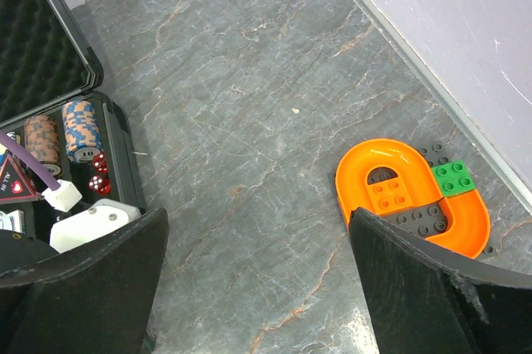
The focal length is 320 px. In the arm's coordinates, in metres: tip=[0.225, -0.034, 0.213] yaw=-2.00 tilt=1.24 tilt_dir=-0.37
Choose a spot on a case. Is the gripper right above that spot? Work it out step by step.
Case: at (26, 68)
Where the gripper would land: (296, 258)
Gap right in the image ~ -0.325 m
Gap up in the image ~ 0.234 m
Image right, in the arm's axes = (cos(yaw), sin(yaw)) = (cos(-2.00), sin(-2.00)) = (-0.416, -0.909)
Image up, in the arm's axes = (-sin(yaw), cos(yaw)) = (0.909, -0.416)
Move = gap right * image right + gap up * image up = -0.325 * (-0.416, -0.909) + 0.234 * (0.909, -0.416) = (0.348, 0.198) m
Target = tip + move = (0.225, -0.034) + (0.348, 0.198) = (0.573, 0.164) m
Distance to move = sqrt(0.348**2 + 0.198**2) = 0.400 m
Lined up (within 0.02 m)? 0.400 >= 0.02, so no
